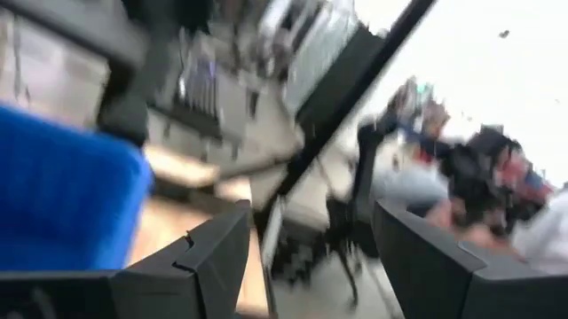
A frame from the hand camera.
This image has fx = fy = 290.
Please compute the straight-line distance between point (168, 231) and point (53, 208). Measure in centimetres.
It comes to 20.7 centimetres.
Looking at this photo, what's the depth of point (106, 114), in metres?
Roughly 0.504 metres.
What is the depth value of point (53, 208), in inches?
I'd estimate 15.5 inches.
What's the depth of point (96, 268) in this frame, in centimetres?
The camera is 26.2 centimetres from point (96, 268).
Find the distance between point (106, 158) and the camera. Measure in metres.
Close to 0.373 metres.
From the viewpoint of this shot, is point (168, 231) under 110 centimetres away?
Yes
